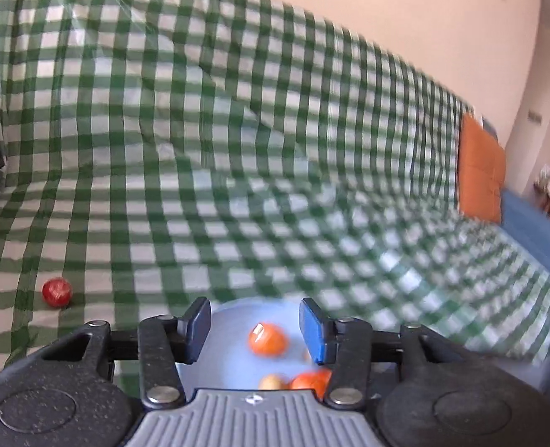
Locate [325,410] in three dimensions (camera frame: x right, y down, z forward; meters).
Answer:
(0.011, 0.039, 0.056)

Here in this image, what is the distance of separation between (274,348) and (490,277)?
26.31 inches

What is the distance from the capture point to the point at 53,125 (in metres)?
0.43

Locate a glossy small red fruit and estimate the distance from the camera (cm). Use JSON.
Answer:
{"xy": [57, 291], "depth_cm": 25.7}

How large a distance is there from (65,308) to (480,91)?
165.3 centimetres

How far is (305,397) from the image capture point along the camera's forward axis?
0.06m

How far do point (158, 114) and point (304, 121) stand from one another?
33.7 centimetres

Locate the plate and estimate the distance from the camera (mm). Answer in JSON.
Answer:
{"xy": [223, 364], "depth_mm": 281}

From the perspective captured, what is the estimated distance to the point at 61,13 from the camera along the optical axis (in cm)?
37.5

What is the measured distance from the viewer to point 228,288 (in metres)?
0.39

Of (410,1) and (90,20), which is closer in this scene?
(90,20)

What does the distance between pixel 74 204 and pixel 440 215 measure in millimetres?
969

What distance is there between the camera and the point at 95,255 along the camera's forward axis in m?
0.35

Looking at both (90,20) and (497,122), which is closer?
(90,20)

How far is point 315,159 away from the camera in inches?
28.63

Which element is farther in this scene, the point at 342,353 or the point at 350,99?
the point at 350,99

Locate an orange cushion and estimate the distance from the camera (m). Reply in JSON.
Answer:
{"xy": [479, 168], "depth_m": 1.072}

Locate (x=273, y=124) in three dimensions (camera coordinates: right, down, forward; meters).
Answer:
(-0.001, -0.219, 0.666)

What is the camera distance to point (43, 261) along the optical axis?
0.986 feet

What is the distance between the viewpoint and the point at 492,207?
1148 mm
